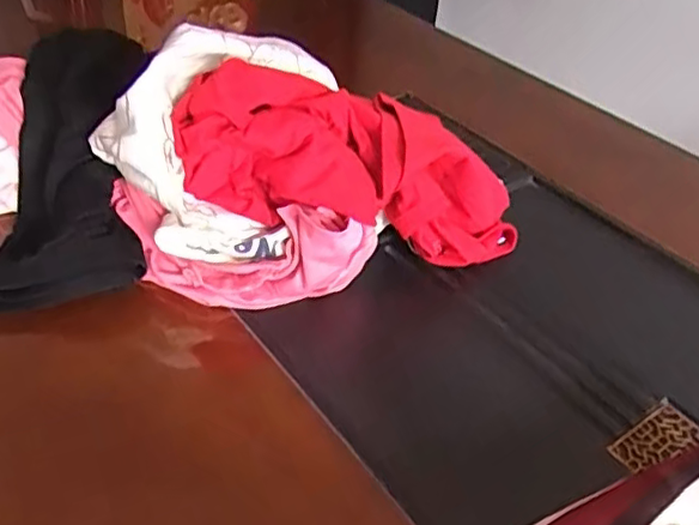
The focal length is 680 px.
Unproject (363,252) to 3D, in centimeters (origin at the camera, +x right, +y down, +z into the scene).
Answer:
(1.1, -0.8, 53.1)

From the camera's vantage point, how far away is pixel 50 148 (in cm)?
53.7

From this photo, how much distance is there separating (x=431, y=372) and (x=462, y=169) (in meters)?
0.164

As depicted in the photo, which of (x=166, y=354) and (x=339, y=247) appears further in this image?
(x=166, y=354)

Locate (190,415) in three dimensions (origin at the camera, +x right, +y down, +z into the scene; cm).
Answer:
(-10.4, 10.0, 44.7)

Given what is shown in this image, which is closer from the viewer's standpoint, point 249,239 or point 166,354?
point 249,239

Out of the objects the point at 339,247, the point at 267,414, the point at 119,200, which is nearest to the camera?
the point at 267,414

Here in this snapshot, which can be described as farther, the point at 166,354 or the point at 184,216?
the point at 166,354

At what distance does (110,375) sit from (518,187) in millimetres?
434

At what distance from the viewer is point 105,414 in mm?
447

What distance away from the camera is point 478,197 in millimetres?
572

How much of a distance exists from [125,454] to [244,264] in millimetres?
158

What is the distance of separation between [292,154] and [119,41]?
222mm

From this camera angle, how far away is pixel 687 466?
15.54 inches

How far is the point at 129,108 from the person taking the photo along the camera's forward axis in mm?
485

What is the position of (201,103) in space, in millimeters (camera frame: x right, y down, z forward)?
(-109, -117, 504)

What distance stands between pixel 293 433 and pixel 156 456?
0.089 meters

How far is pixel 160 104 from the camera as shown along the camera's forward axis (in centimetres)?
48.8

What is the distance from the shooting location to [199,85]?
1.645ft

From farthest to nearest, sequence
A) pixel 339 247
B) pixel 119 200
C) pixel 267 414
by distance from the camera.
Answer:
pixel 119 200
pixel 339 247
pixel 267 414

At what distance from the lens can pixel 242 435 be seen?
0.438m

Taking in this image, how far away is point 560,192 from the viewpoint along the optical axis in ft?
2.185

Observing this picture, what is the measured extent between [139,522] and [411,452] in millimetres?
215
